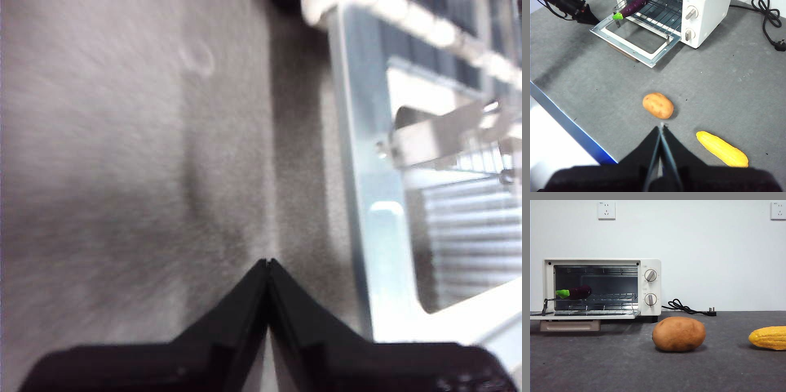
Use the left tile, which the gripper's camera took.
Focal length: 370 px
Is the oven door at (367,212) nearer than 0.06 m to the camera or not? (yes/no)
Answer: no
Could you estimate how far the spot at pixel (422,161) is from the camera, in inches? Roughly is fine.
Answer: 5
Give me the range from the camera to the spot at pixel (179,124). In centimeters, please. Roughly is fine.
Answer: 14
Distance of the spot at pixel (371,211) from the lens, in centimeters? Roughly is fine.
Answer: 13
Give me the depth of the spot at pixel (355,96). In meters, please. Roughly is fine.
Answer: 0.13
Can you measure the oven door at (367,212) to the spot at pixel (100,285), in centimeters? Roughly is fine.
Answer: 9
